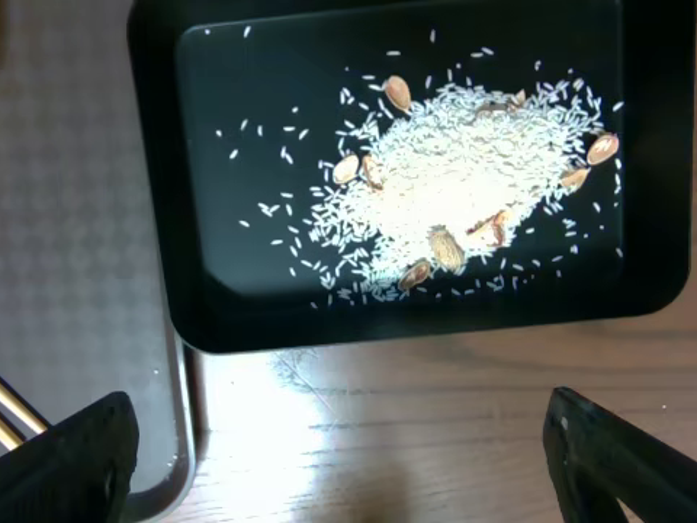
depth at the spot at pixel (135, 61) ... 0.227 metres.
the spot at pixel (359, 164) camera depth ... 0.270 metres.
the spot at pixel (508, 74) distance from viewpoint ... 0.265 metres.
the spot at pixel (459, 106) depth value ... 0.266 metres.
